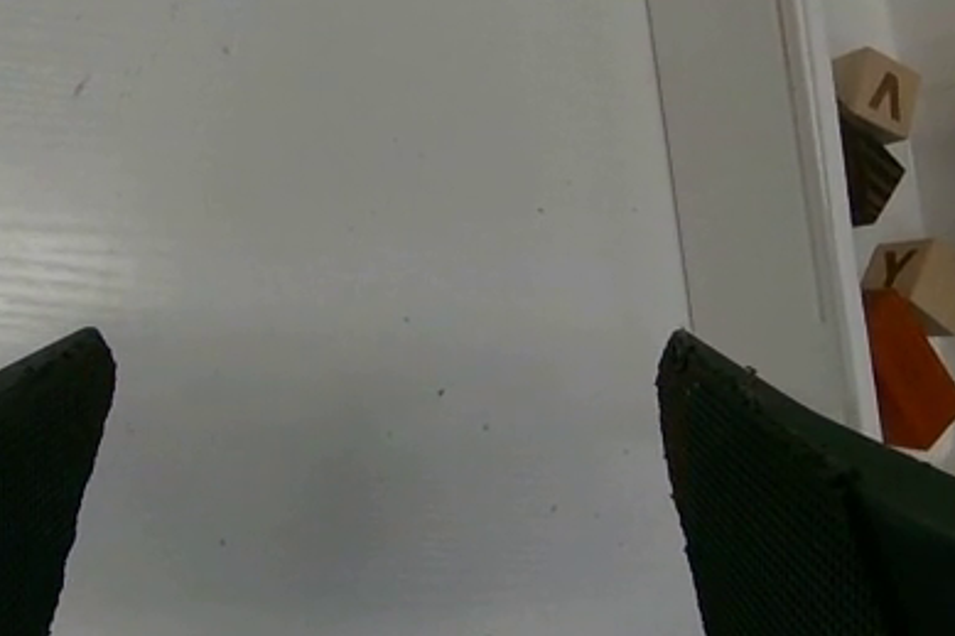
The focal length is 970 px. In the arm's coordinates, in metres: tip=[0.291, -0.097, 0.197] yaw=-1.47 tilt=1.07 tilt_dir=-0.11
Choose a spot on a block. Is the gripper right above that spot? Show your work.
Block: pixel (926, 271)
Going straight down, the gripper lands at: (204, 362)
Offset right in the picture ~ 0.275 m
Offset up in the picture ~ 0.038 m
Picture right, in the arm's axes = (cos(yaw), sin(yaw)) = (cos(-1.47), sin(-1.47)) = (0.101, -0.995)
Picture up, in the arm's axes = (-sin(yaw), cos(yaw)) = (0.995, 0.101)
Move = offset right * picture right + offset up * picture up = 0.275 * (0.101, -0.995) + 0.038 * (0.995, 0.101) = (0.066, -0.270) m
Goal = tip + move = (0.291, -0.097) + (0.066, -0.270) = (0.357, -0.367) m
Length of the move = sqrt(0.066**2 + (-0.270)**2) = 0.278 m
Lined up (within 0.02 m)? 0.278 >= 0.02, so no
